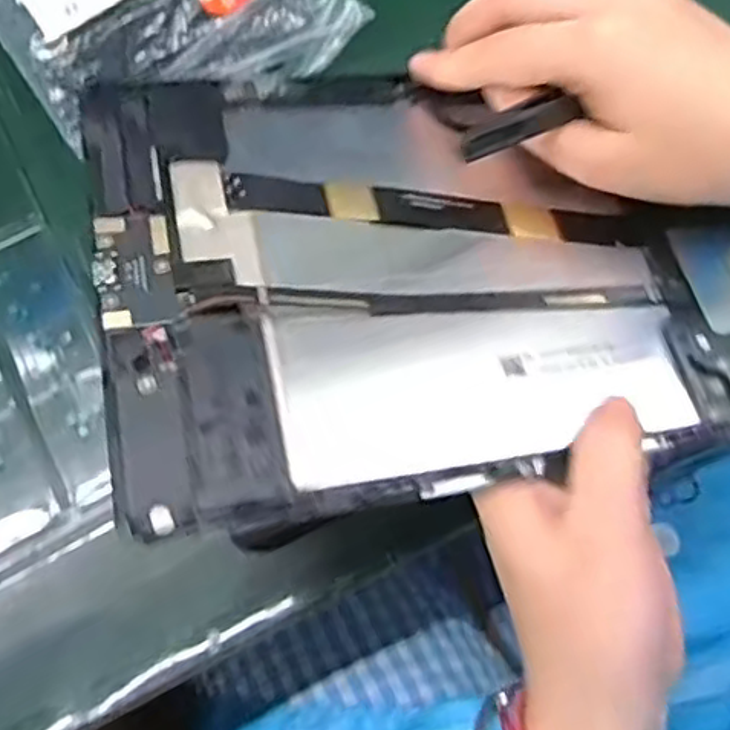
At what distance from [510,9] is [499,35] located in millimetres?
15

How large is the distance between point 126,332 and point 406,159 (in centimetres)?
11.2

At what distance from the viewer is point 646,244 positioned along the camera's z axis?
0.296 m

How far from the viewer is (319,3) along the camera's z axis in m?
0.389

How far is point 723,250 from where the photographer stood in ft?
1.003

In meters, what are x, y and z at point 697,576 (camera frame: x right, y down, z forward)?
(0.186, 0.114, 0.505)

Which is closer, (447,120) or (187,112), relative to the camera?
(187,112)

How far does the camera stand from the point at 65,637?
35.9 centimetres

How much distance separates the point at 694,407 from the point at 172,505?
159 mm

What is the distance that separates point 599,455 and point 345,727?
31.7 cm

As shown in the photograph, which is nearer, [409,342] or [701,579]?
[409,342]

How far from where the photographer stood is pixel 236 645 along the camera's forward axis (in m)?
0.353

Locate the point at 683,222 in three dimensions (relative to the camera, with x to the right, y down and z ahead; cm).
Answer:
(11.4, -5.2, 30.4)

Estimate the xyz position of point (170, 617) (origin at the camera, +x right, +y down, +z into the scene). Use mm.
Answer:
(-75, 95, 356)

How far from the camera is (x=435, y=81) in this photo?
295 millimetres

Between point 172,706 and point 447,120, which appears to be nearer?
point 447,120

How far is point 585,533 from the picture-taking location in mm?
239

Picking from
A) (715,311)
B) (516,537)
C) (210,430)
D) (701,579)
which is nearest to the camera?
(210,430)

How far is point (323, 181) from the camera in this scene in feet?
0.912

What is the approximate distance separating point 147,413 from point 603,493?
12.2cm

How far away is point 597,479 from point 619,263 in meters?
0.085

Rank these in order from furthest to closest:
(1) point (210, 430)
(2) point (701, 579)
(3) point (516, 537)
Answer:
1. (2) point (701, 579)
2. (3) point (516, 537)
3. (1) point (210, 430)

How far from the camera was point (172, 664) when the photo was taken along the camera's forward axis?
0.355 metres
